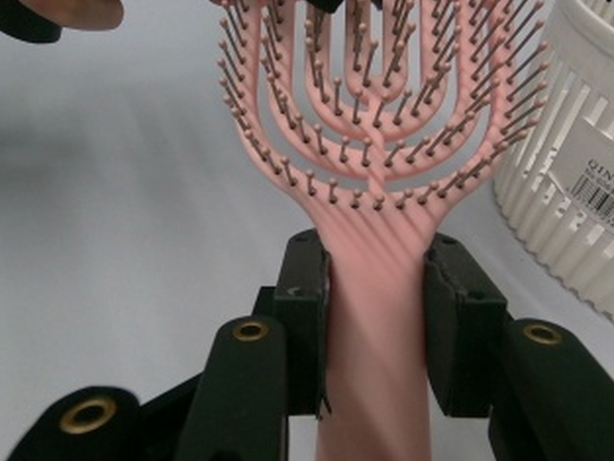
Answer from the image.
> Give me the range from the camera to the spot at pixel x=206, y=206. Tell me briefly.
Along the camera's viewing axis, the spot at pixel x=206, y=206 is 221 millimetres out.
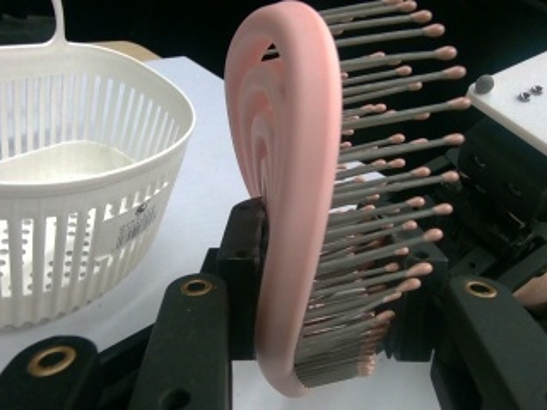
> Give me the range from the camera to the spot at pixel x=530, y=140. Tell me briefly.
Along the camera's viewing axis, the spot at pixel x=530, y=140 is 129 millimetres out.
